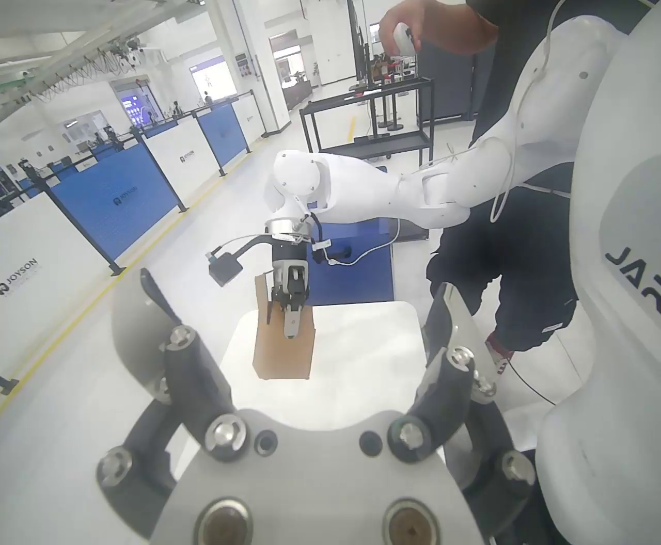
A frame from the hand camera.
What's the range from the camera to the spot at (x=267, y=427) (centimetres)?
6.0

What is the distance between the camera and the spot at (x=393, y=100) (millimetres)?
4095

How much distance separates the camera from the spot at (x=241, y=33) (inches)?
194.8

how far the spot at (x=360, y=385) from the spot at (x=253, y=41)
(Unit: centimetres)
702.3

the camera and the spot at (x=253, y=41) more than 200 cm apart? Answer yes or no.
yes

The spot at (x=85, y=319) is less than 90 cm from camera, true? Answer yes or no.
no

